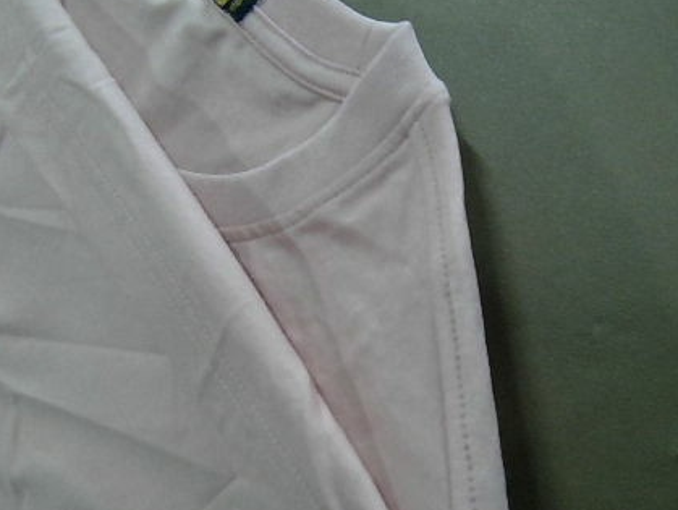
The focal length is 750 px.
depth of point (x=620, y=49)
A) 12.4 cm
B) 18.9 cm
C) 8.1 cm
B)

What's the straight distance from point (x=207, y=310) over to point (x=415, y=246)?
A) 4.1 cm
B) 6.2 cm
B)

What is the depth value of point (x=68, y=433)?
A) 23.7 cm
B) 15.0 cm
A)

